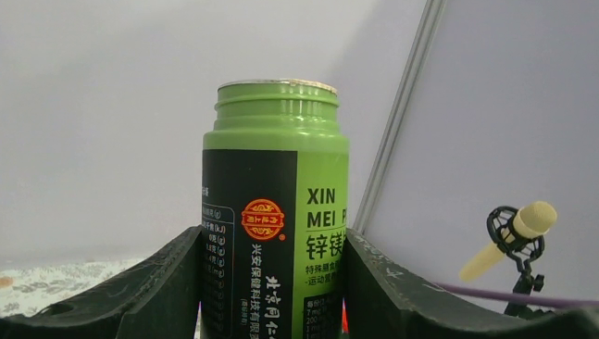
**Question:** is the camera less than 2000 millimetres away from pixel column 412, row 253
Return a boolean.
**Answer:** true

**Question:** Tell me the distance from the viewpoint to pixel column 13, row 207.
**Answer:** 597 millimetres

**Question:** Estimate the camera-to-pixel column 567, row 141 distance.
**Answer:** 765 millimetres

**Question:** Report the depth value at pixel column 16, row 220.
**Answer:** 606 millimetres

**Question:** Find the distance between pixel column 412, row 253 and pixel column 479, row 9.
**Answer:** 585 millimetres

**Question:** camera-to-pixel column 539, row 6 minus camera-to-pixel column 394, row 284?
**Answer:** 717 millimetres

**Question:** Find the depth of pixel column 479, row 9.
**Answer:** 905 millimetres

